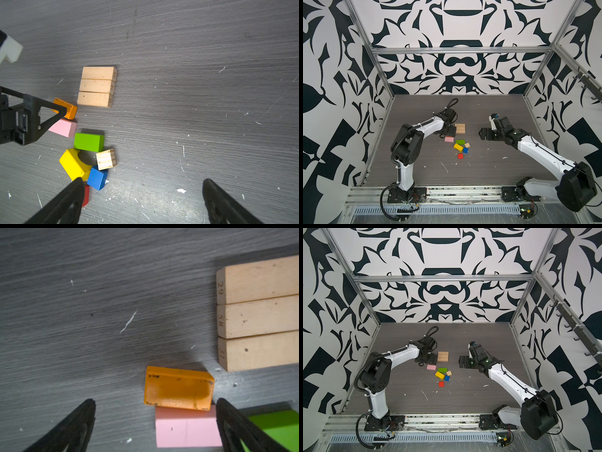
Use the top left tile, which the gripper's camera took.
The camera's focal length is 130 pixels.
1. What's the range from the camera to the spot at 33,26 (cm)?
About 34.6 cm
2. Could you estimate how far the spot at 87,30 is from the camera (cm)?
About 29.0 cm
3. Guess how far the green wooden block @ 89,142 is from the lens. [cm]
About 23.5 cm
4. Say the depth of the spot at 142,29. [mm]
About 251 mm
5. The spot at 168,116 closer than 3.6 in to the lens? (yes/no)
No
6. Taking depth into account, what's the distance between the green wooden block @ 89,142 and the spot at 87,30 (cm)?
About 24.3 cm
